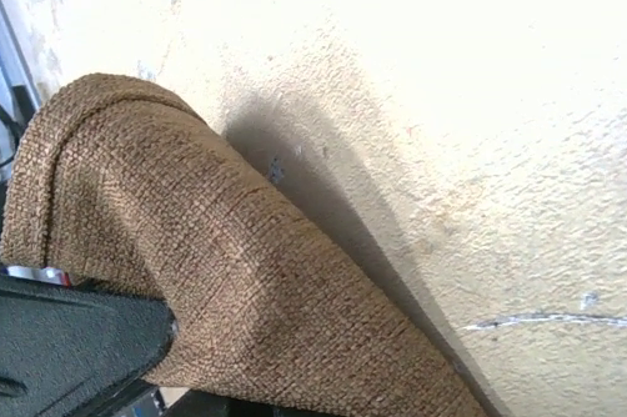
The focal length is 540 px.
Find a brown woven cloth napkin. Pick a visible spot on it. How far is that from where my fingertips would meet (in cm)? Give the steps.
Where the fingertips would meet: at (255, 343), depth ≈ 15.0 cm
Brown woven cloth napkin: at (143, 209), depth ≈ 10.5 cm
Ahead = object depth − fingertip depth = 10.5 − 15.0 = -4.5 cm
Right of the fingertips ≈ -2.1 cm
Down from the fingertips ≈ -3.0 cm
Distance = √(ahead² + right² + down²) = √((-4.5)² + (-2.1)² + (-3.0)²) = 5.8 cm
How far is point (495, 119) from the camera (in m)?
0.076
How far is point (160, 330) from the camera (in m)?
0.114
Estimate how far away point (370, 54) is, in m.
0.093
